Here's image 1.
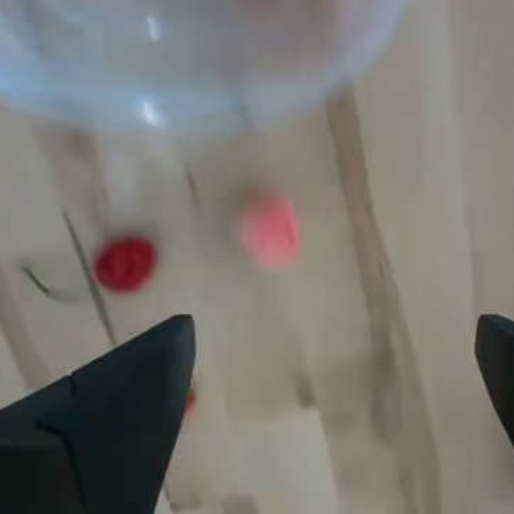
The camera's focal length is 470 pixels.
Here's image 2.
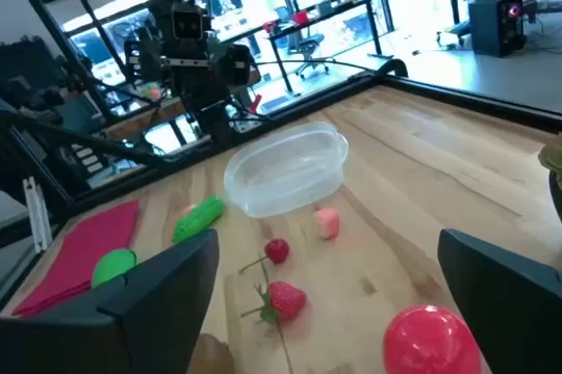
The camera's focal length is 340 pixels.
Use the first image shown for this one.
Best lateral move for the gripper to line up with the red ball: left.
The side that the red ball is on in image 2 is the right.
